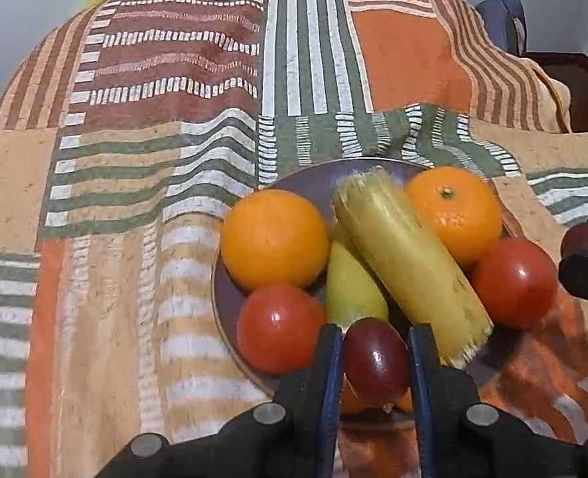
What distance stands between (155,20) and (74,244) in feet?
0.802

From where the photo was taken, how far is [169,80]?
340mm

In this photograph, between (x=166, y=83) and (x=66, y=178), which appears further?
(x=166, y=83)

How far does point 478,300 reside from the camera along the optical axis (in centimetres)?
19.0

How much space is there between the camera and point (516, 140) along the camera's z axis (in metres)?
0.325

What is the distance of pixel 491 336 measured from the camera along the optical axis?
207 millimetres

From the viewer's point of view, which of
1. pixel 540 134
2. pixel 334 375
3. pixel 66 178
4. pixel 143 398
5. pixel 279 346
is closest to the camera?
pixel 334 375

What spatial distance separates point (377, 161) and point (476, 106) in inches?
6.66

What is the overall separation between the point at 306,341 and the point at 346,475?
7.0 cm

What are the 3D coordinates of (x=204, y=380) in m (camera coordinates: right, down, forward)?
(-0.049, 0.073, 0.202)

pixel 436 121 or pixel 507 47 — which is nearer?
pixel 436 121

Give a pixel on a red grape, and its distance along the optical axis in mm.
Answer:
[376, 358], 116 mm

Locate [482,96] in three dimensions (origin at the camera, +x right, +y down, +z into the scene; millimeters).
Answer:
(192, -152, 378)

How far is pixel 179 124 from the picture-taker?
1.078ft

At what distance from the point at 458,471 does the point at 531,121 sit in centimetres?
46.3

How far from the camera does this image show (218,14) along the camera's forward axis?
39.4 centimetres

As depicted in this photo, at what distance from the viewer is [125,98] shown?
0.338 metres

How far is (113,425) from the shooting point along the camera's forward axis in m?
0.202
